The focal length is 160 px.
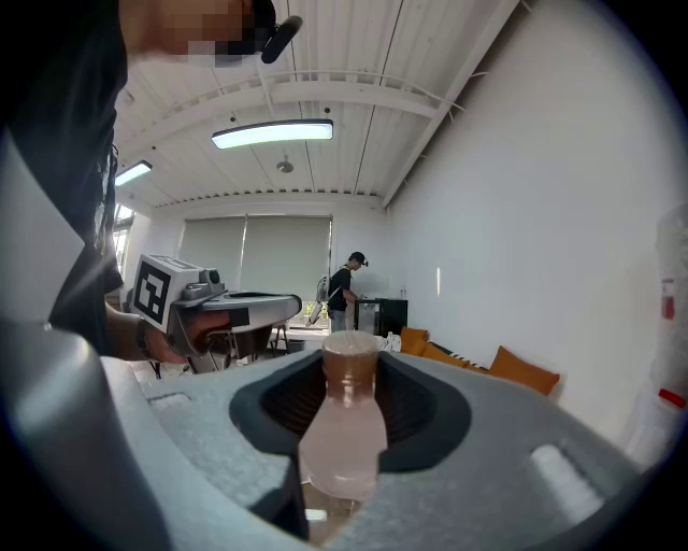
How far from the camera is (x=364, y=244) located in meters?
3.00

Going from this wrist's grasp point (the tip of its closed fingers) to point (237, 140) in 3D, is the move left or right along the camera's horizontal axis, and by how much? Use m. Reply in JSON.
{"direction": "left", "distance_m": 1.091}

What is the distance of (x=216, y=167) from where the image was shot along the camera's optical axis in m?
1.89

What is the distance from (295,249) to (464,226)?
2.78 metres

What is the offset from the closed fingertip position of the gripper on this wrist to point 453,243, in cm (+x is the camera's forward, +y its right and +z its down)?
(122.3, 97.7, -32.7)

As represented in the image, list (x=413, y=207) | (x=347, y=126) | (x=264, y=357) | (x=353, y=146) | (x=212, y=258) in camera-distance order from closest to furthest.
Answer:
(x=347, y=126) → (x=353, y=146) → (x=413, y=207) → (x=264, y=357) → (x=212, y=258)

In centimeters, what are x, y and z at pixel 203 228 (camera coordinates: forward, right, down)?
(295.2, -335.8, -104.1)

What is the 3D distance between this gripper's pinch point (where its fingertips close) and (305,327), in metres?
3.17

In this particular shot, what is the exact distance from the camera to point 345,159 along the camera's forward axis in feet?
6.67

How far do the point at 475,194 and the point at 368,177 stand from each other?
1824 millimetres

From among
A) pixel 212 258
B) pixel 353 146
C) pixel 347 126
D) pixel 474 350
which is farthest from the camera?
pixel 212 258

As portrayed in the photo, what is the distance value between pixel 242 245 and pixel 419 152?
137.16 inches

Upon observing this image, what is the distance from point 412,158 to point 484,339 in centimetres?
206.8

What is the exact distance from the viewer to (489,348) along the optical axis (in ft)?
2.78

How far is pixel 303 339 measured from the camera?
2.74m

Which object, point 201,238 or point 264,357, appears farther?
point 201,238

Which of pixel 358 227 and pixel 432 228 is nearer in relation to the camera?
pixel 432 228

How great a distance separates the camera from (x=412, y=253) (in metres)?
2.14

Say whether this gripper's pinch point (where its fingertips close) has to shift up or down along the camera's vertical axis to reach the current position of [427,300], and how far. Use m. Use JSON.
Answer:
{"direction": "down", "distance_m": 0.261}

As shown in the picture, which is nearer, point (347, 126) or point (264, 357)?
point (347, 126)

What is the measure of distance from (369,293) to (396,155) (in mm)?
2249

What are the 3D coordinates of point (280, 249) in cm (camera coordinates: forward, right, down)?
(304.3, -135.1, -48.2)

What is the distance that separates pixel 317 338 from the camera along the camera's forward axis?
2.77 metres

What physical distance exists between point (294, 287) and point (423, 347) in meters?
2.42

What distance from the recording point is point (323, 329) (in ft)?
9.80

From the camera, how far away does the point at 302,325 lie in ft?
9.79

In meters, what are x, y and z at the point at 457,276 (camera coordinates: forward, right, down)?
(1.272, 0.967, 0.023)
